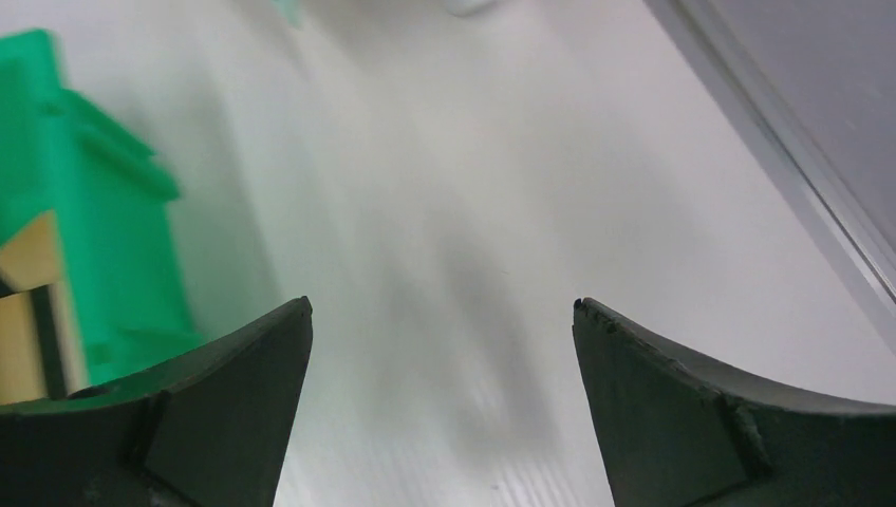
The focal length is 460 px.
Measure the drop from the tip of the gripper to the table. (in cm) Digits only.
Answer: 7.0
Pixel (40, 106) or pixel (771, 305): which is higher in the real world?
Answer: pixel (40, 106)
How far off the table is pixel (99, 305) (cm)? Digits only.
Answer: 7.5
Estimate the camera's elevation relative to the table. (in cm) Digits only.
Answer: 21.9
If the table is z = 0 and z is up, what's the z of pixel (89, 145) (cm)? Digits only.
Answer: 6.4
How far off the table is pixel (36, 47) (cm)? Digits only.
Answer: 7.8
